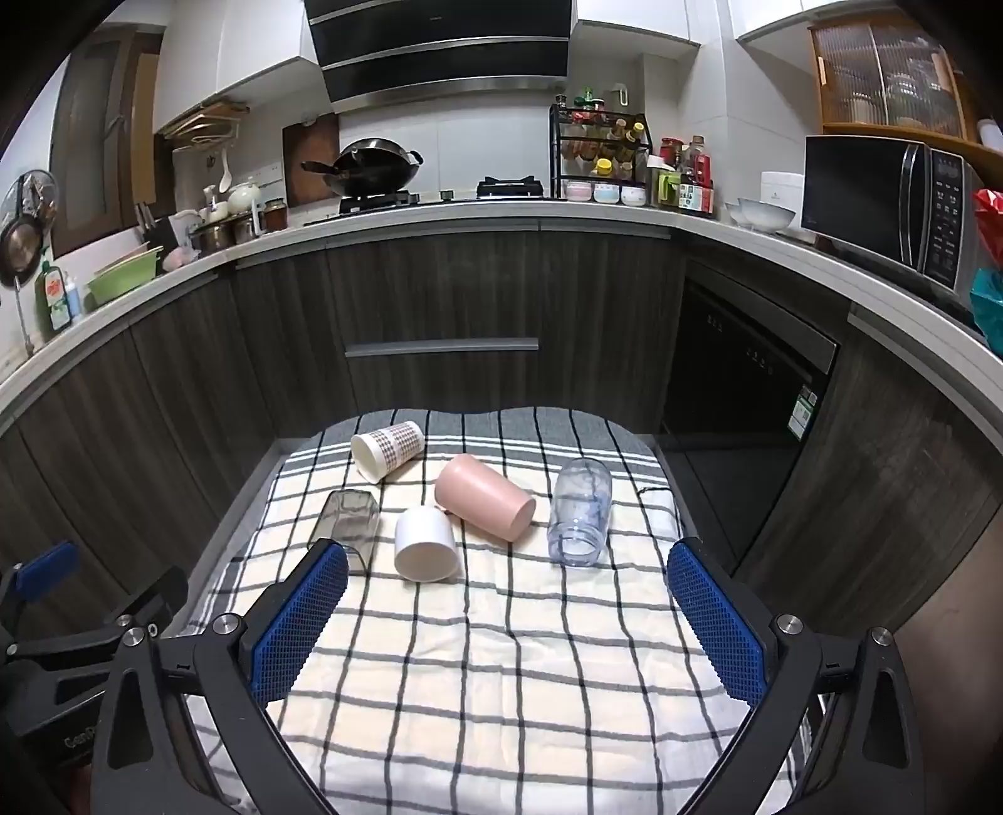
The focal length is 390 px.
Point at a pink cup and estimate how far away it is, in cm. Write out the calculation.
Location: (471, 491)
Edge pixels: (442, 471), (526, 528)
Span in pixels = sqrt((526 - 442)**2 + (528 - 471)**2) = 102 px
True span ~ 11.8 cm
Distance from the camera = focal length * true span / span in pixels = 390 * 11.8 / 102 = 45.1 cm
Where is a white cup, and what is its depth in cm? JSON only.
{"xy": [426, 555], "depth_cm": 37.7}
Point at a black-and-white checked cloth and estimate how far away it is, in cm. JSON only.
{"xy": [520, 683], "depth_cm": 30.1}
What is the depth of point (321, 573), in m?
0.092
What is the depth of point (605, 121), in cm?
97.0
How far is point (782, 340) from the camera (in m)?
0.536
